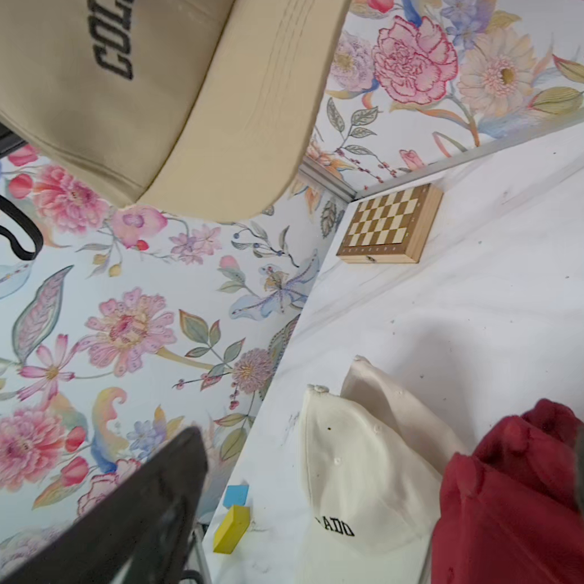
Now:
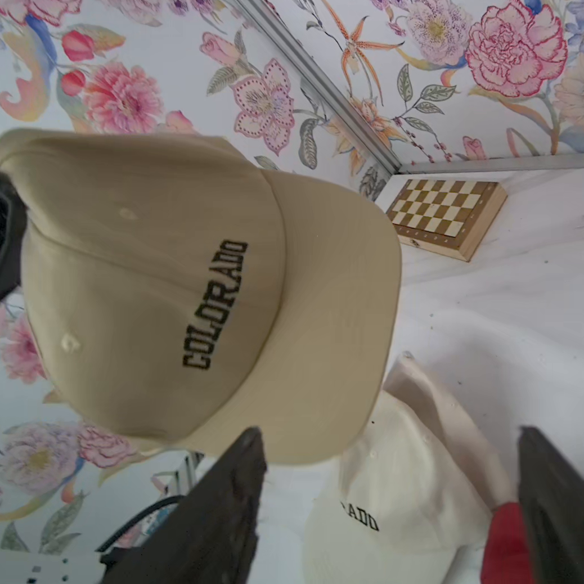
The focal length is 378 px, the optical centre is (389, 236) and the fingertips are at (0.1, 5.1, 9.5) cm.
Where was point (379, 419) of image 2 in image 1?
[335, 424]
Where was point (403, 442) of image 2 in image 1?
[359, 441]
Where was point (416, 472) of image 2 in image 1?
[374, 465]
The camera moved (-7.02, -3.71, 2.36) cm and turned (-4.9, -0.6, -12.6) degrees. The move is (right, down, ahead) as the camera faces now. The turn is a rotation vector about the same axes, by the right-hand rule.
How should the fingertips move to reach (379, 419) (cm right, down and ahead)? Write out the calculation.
Match in image 1: (335, 424)
Lens distortion: small
Corrected for the turn = (335, 424) rotated by (4.9, 0.6, 12.6) degrees = (306, 370)
Disparity in x = 306 - 379 = -73 px
Pixels from centre = 306 - 389 = -83 px
Depth = (focal length * move right - pixels from centre * move ahead) / disparity = (378 * (-7.02) - (-83) * 2.36) / (-73) = (-2653.56 - (-195.88)) / (-73) = -2457.68 / (-73) = 33.7 cm
Right of the camera: about -0.9 cm
Down from the camera: about 15.2 cm
From the fingertips = (right, down, depth) - fingertips = (-0.9, 15.2, 33.7) - (0.1, 5.1, 9.5) = (-1.0, 10.1, 24.2) cm
Would closing now pinch that exact spot? no
